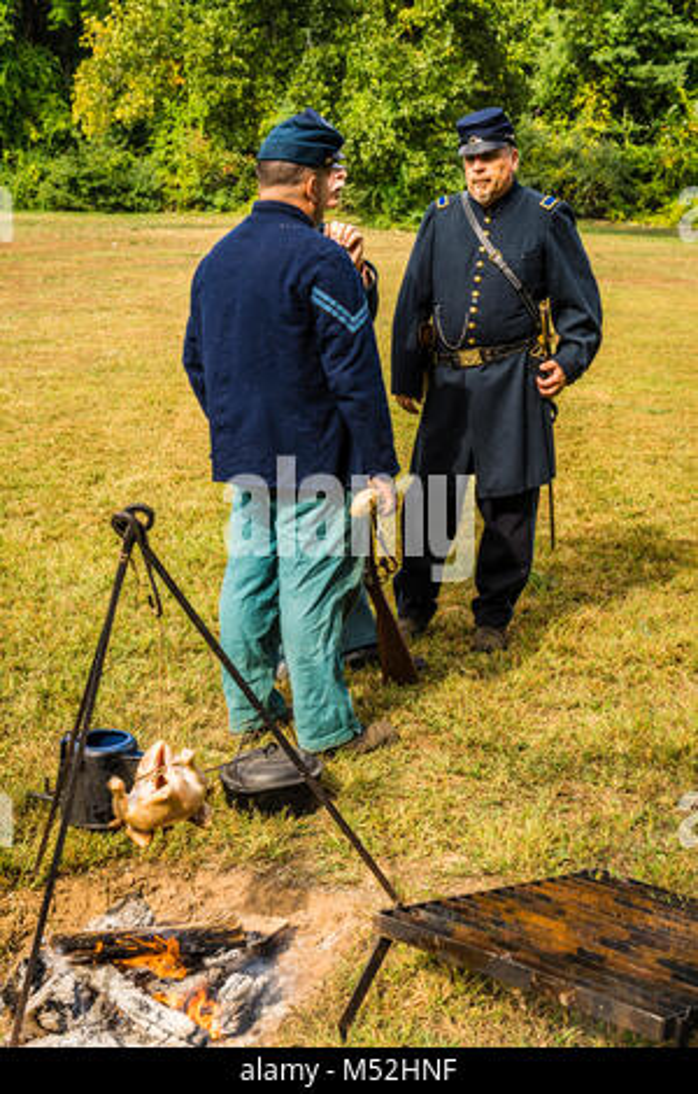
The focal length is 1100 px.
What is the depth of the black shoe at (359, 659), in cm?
515.6
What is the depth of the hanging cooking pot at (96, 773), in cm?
368.2
